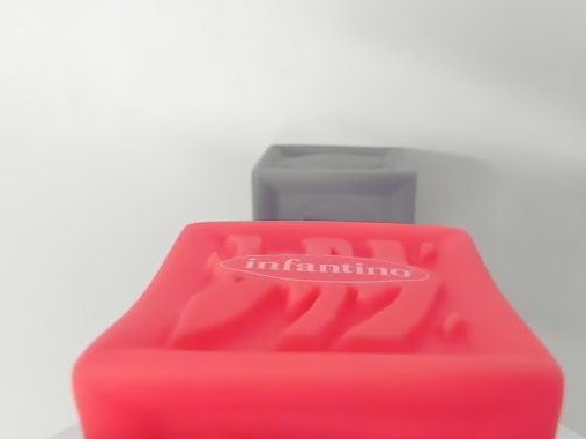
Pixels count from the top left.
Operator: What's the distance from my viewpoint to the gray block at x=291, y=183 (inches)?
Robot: Depth: 7.4 in.
